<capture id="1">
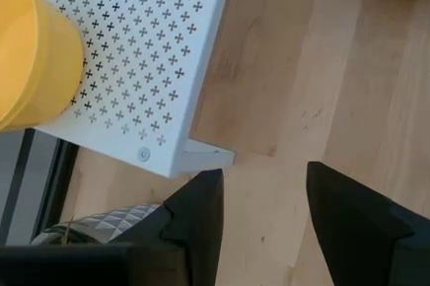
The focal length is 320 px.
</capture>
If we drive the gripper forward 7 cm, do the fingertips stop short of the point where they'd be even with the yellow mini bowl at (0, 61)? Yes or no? yes
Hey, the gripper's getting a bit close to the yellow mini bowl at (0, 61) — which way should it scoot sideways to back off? right
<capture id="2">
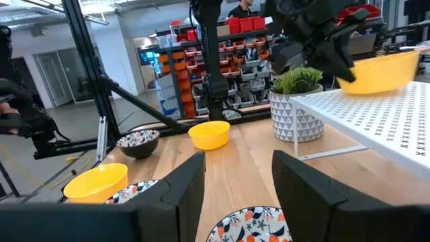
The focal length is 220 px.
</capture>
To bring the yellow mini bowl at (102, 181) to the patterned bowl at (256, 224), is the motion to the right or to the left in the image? right
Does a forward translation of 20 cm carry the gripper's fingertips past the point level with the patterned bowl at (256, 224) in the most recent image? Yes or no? yes
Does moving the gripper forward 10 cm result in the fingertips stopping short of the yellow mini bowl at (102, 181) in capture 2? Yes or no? yes
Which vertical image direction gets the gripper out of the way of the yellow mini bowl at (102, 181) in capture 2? up
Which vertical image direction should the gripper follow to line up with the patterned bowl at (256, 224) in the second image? down
